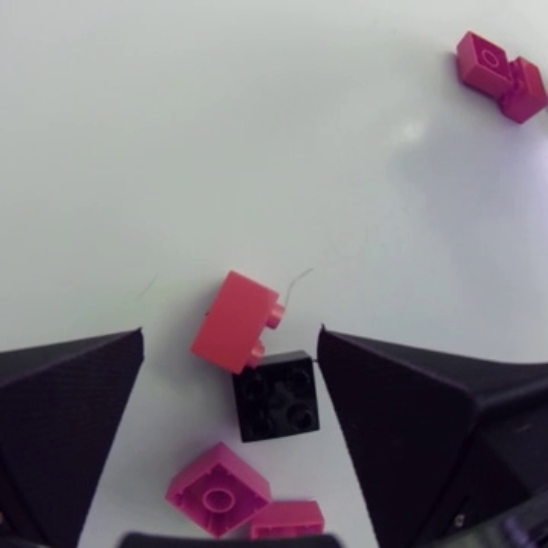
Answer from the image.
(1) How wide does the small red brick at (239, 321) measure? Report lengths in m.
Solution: roughly 0.020 m
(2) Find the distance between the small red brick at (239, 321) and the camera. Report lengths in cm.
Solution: Around 11.5 cm.
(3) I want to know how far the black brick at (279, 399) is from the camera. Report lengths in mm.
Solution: Its depth is about 120 mm.
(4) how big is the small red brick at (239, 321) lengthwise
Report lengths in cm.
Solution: Around 3.2 cm, longest side.
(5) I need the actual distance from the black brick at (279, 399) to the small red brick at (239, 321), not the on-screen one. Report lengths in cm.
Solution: Roughly 3.6 cm.
